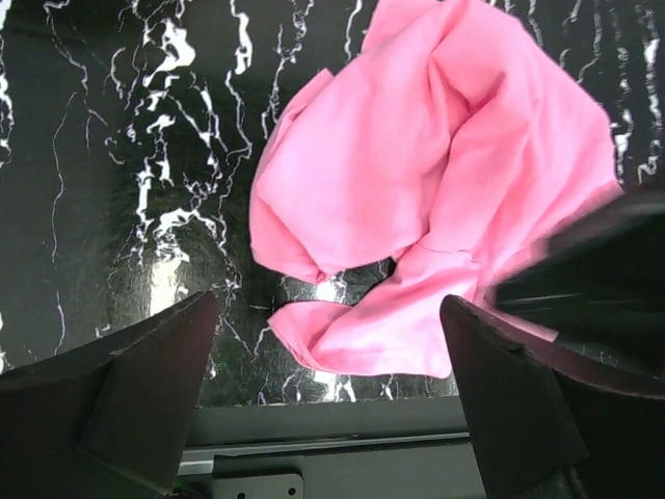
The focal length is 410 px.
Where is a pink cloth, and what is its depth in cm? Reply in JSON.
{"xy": [451, 146], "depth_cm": 34.1}
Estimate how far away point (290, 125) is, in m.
0.313
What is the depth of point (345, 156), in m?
0.320
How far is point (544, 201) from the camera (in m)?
0.347
